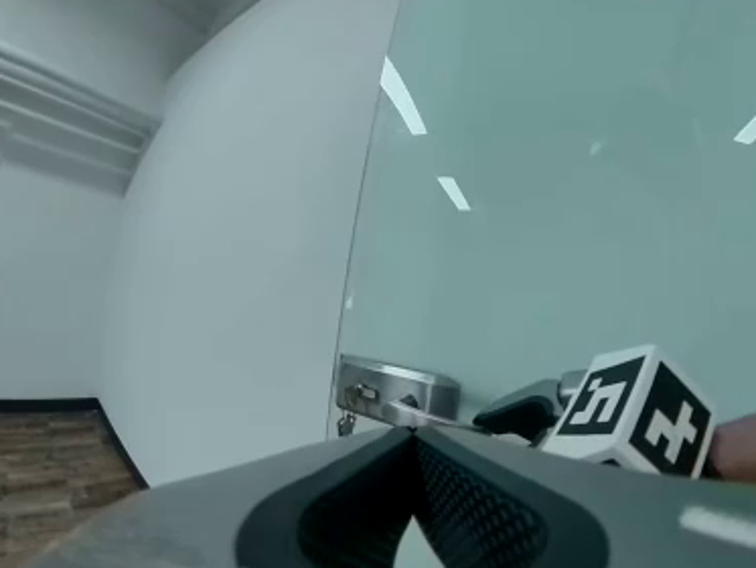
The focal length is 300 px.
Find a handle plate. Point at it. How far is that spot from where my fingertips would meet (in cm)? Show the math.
Where the fingertips would meet: pixel (418, 408), depth ≈ 11.0 cm
Handle plate: pixel (394, 394), depth ≈ 35.6 cm
Ahead = object depth − fingertip depth = 35.6 − 11.0 = 24.6 cm
Right of the fingertips ≈ -1.2 cm
Down from the fingertips ≈ 10.1 cm
Straight-line distance = √(ahead² + right² + down²) = √(24.6² + (-1.2)² + 10.1²) = 26.6 cm
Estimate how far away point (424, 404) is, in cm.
34.1
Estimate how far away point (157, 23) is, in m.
1.548
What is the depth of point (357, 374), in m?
0.381
